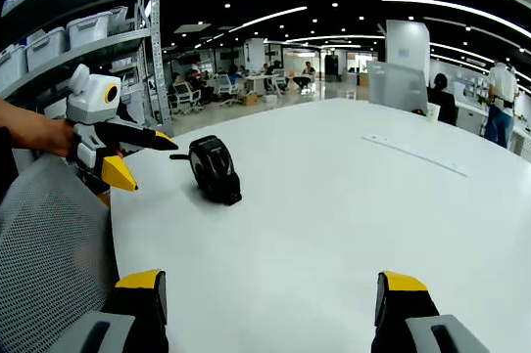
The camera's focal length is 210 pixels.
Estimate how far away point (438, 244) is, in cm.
18.4
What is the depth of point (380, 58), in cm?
449.4
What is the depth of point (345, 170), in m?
0.36
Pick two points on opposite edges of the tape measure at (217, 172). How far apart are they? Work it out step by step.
True size ≈ 10.8 cm
Edges: (190, 143), (240, 195)
Size in pixels = √((240 − 190)² + (195 − 143)²) = 72 px
